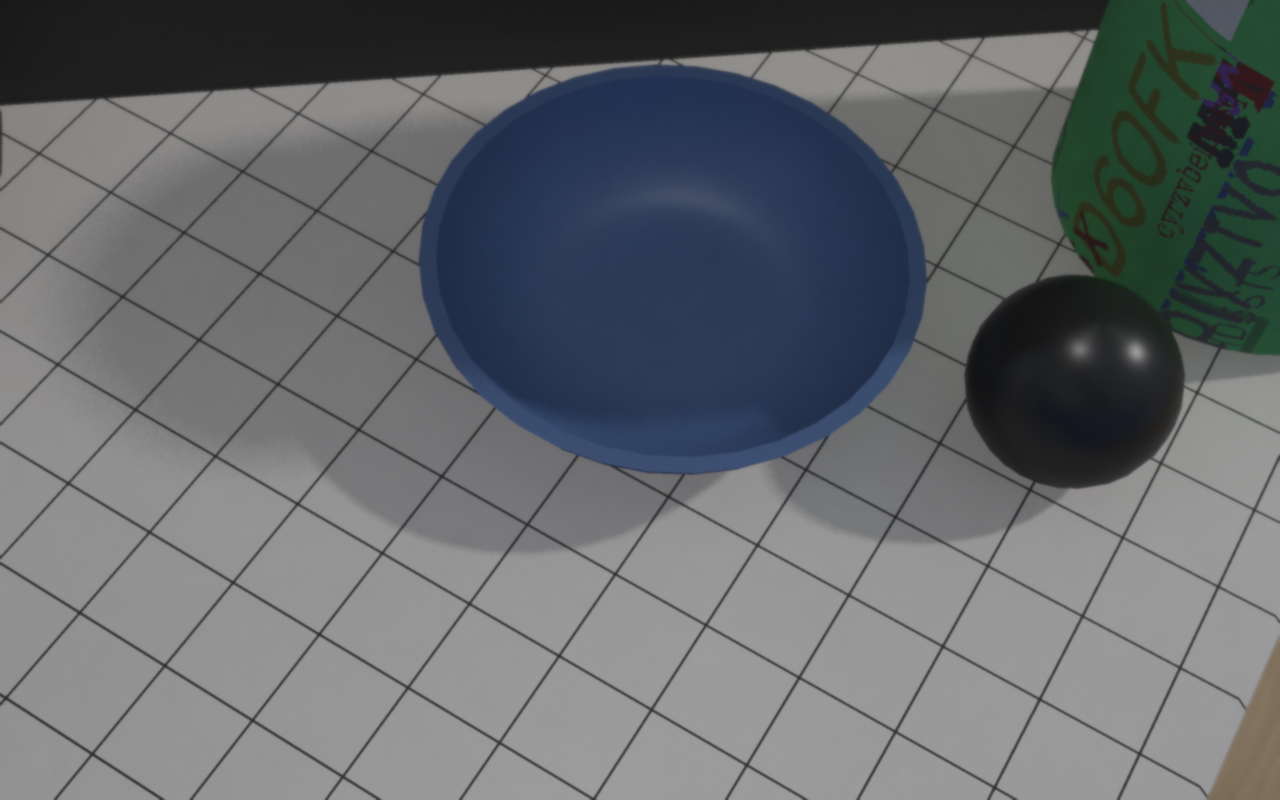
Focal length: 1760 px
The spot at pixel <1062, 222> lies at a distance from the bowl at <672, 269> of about 7.4 centimetres.
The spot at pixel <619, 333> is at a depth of 31.7 centimetres.
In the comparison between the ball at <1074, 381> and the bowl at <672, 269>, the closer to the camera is the ball.
